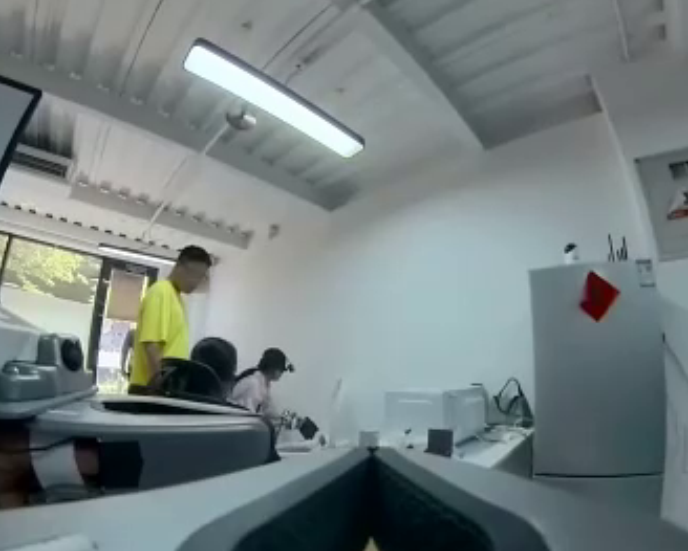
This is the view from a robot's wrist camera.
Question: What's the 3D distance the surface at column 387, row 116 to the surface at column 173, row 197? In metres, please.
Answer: Approx. 2.667 m.

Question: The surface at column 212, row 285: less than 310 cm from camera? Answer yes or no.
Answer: No.

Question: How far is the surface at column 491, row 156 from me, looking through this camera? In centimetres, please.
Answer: Approx. 213.2 cm.

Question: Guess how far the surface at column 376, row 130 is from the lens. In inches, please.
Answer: Approx. 93.3 in.

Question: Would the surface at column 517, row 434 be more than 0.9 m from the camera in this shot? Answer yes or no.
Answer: Yes.

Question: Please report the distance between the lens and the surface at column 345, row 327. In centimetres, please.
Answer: Approx. 280.1 cm.

